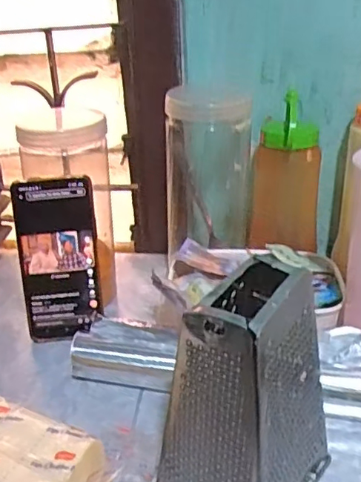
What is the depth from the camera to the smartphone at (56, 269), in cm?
53.9
